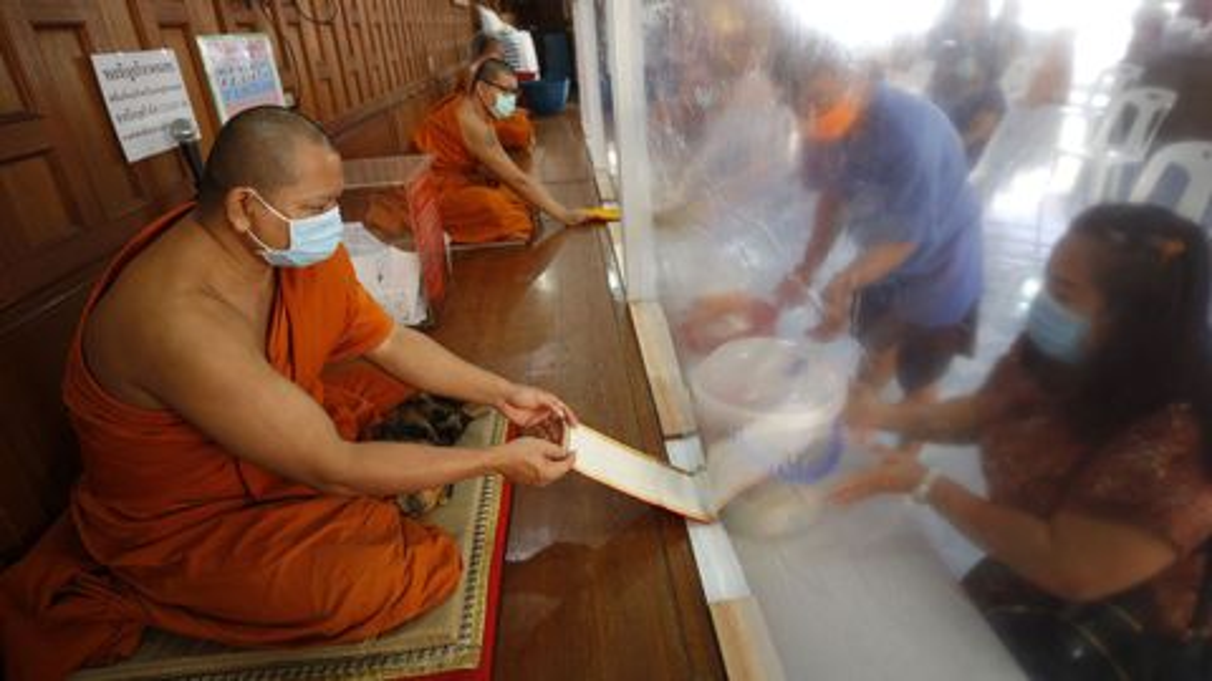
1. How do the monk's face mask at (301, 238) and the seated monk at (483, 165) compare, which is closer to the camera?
the monk's face mask
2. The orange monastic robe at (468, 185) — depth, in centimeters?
316.4 centimeters
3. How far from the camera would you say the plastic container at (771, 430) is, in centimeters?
133.4 centimeters
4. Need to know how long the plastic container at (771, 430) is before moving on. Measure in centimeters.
35.0 centimeters
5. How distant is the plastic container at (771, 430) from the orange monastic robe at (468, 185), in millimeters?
2166 millimeters
